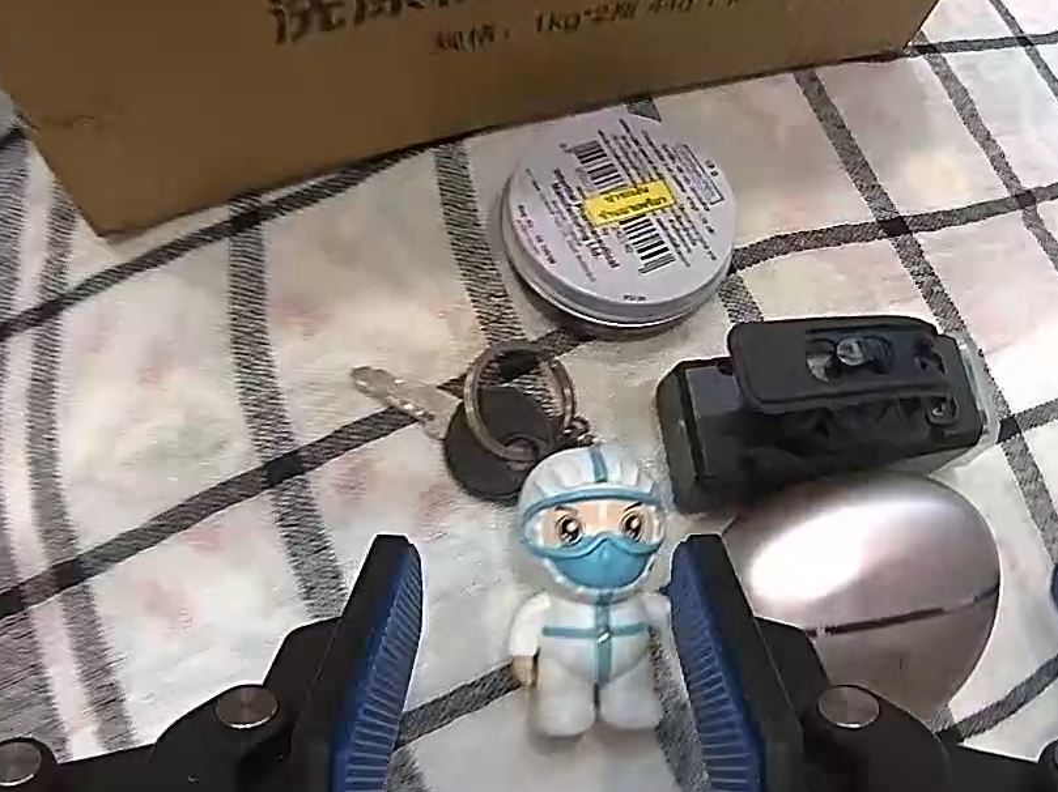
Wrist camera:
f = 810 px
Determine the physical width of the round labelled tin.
Approx. 48 millimeters
